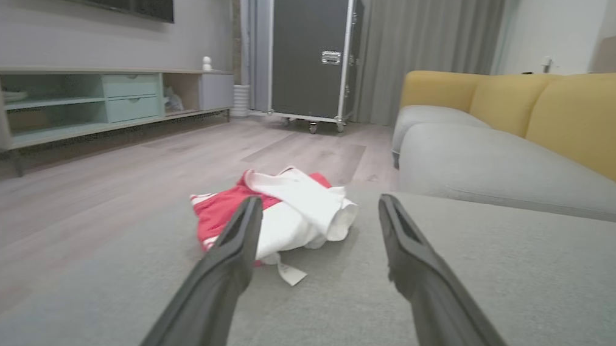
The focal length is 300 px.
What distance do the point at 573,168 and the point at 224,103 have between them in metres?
2.727

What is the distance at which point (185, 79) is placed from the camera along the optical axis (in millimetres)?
2614

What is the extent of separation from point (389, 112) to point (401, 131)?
6.364 feet

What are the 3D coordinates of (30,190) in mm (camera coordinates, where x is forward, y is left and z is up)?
(1293, 1210, -77)

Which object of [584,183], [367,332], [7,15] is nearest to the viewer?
[367,332]

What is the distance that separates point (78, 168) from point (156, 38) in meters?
1.423

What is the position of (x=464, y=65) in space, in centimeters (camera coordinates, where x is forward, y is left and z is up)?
(337.3, -180.0, 124.5)

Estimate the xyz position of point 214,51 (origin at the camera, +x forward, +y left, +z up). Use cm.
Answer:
(327.8, 100.9, 132.0)

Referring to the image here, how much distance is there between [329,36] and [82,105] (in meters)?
1.892

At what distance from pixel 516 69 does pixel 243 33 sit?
3006mm

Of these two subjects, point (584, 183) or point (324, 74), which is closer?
point (584, 183)

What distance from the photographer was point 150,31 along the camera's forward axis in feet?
7.914

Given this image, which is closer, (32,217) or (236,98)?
(32,217)

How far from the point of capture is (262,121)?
3216 millimetres

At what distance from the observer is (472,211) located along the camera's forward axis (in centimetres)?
44.1

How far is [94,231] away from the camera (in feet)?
3.379

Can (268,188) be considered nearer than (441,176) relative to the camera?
Yes

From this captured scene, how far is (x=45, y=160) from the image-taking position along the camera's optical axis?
165.0 centimetres

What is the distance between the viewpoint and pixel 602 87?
3.322ft

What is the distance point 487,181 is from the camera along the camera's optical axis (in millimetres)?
696

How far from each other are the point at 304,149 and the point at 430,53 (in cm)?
219.5

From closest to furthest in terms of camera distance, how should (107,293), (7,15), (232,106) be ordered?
(107,293) → (7,15) → (232,106)

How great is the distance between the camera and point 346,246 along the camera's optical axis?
332 mm
